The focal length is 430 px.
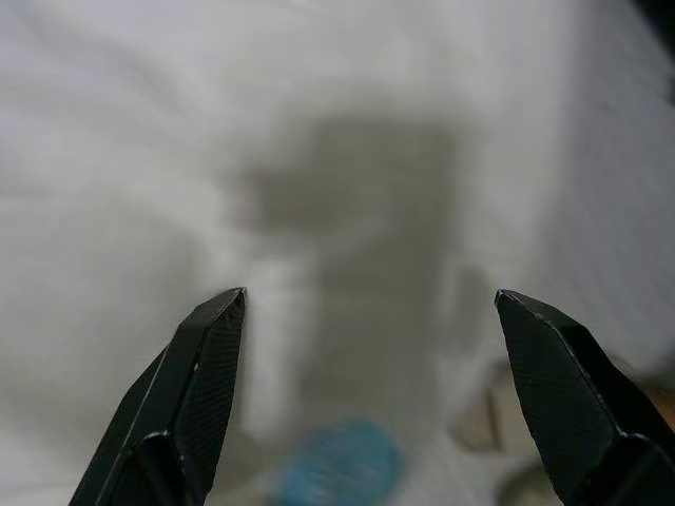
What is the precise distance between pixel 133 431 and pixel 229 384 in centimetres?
2.5

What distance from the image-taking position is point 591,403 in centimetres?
7.3

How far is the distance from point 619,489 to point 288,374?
0.260ft

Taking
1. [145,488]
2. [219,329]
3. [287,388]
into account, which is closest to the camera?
[145,488]

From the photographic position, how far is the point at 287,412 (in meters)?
0.120

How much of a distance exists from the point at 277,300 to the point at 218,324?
0.033 metres

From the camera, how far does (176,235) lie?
0.110 metres

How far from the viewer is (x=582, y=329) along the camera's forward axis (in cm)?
8.7

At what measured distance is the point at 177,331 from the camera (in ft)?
0.278

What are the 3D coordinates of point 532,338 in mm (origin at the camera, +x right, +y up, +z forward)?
(43, -20, 94)

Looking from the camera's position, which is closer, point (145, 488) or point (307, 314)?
point (145, 488)

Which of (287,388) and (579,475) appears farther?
(287,388)

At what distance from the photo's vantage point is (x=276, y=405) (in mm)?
120

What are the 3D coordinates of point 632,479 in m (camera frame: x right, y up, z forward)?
(0.047, -0.037, 0.068)

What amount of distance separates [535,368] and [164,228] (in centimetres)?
9.4

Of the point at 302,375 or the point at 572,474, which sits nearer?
the point at 572,474

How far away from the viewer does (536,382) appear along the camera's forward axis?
90 mm

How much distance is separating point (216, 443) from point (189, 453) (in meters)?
0.013

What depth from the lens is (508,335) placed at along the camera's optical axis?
107 millimetres

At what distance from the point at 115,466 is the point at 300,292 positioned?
0.216 ft

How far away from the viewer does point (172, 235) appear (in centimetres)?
11.0

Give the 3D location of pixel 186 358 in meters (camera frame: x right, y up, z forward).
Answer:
(-0.028, -0.020, 0.079)

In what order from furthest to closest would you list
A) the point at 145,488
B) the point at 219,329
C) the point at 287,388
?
the point at 287,388
the point at 219,329
the point at 145,488
